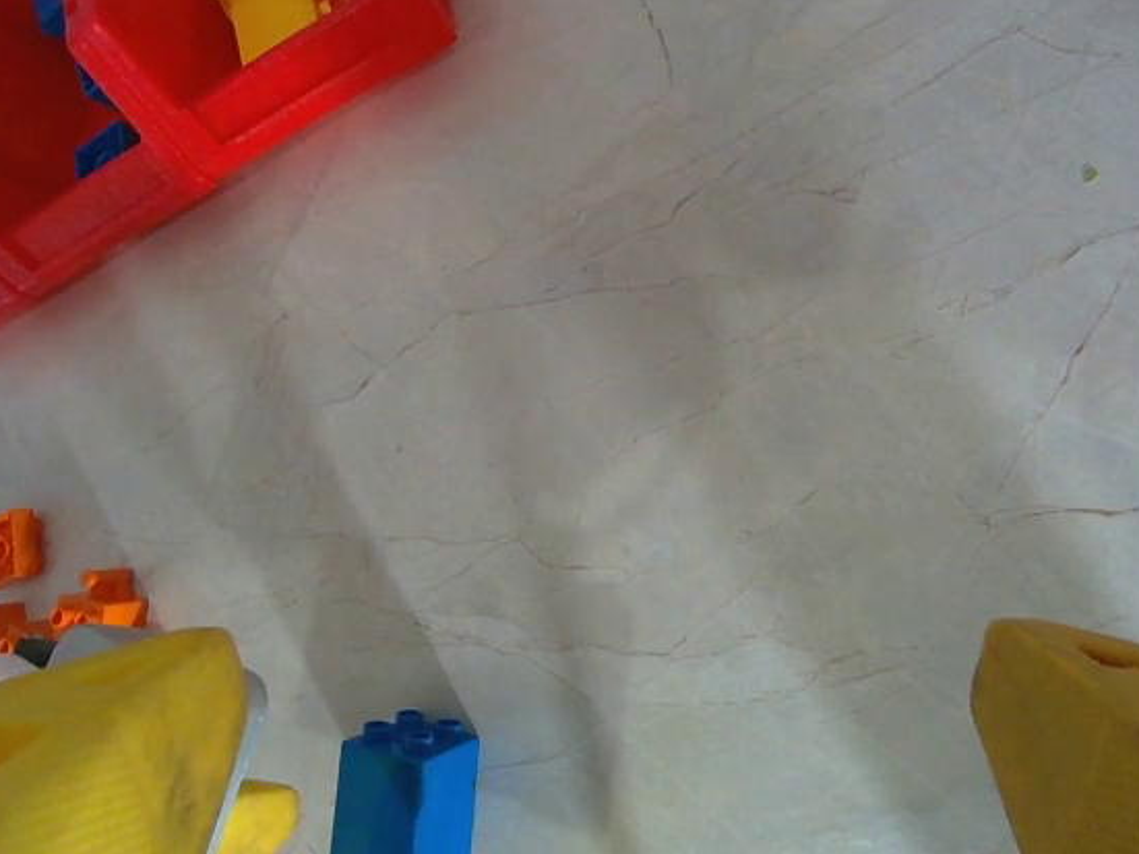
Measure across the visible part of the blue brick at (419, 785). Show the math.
Actual size ≈ 4.2 cm
Edges: (340, 780), (474, 790)
Size in the image = √((474 - 340)² + (790 - 780)²) = 134 px
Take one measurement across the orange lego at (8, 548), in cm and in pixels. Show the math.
Actual size ≈ 3.2 cm
Edges: (7, 511), (10, 580)
Size in the image = √((10 - 7)² + (580 - 511)²) = 69 px
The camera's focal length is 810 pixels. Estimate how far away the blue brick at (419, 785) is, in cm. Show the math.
Distance from the camera = focal length × actual size / size in the image = 810 × 4.2 / 134 = 25.4 cm
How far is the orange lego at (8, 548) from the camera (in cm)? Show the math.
Distance from the camera = focal length × actual size / size in the image = 810 × 3.2 / 69 = 37.6 cm
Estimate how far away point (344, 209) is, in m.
0.33
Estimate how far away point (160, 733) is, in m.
0.08
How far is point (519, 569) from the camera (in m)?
0.27
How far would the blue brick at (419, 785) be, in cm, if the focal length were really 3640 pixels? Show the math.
Distance from the camera = focal length × actual size / size in the image = 3640 × 4.2 / 134 = 114.1 cm
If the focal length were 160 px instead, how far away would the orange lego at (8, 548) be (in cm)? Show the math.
Distance from the camera = focal length × actual size / size in the image = 160 × 3.2 / 69 = 7.4 cm
